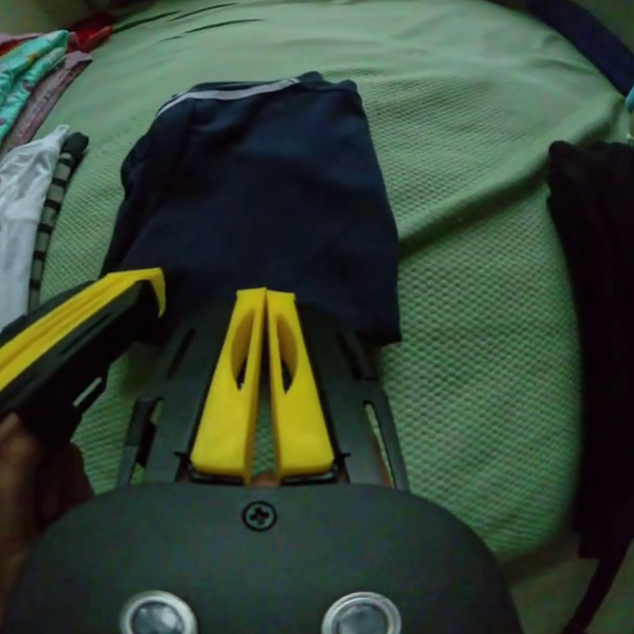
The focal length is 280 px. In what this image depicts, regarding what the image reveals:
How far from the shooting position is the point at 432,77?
28.9 cm

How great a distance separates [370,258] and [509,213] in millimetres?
166

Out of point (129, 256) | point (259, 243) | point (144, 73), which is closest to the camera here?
point (129, 256)

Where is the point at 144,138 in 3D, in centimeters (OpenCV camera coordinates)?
(-16.9, -18.3, 21.3)

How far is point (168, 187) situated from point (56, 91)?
68.4 centimetres

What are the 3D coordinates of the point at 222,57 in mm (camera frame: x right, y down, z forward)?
(-138, -430, 325)

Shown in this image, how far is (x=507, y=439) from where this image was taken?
0.640ft

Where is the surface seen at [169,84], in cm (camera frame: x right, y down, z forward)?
(-21.9, -36.9, 30.8)

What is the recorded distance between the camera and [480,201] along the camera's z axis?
0.755 ft

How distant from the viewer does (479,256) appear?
229 mm

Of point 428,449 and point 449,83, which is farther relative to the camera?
point 449,83

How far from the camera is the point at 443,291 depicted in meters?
0.22

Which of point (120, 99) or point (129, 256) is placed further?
point (120, 99)

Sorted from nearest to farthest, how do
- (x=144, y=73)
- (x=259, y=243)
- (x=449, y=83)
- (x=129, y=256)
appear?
1. (x=129, y=256)
2. (x=259, y=243)
3. (x=449, y=83)
4. (x=144, y=73)

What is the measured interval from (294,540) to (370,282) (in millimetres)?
178

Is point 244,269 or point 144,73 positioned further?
point 144,73

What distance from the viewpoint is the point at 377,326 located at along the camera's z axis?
195 millimetres

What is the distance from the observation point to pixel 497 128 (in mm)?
273

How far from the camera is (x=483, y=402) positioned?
20.5cm

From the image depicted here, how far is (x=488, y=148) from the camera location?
265 mm

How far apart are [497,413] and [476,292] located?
0.331ft

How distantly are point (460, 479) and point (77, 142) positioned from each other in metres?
0.58

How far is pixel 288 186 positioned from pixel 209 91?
0.15 m
